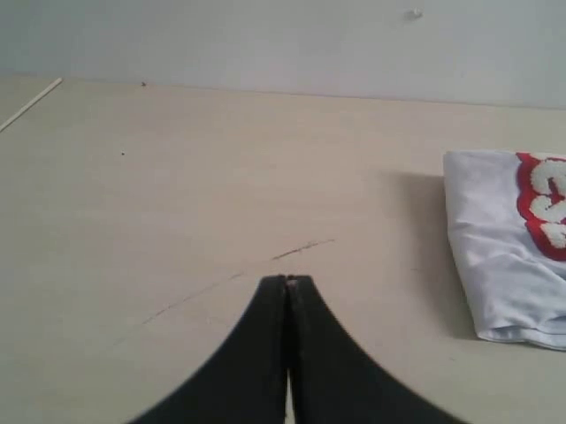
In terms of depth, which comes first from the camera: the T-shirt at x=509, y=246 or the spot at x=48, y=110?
The T-shirt at x=509, y=246.
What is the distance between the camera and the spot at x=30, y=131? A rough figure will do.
0.54 m.
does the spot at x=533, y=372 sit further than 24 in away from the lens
No.
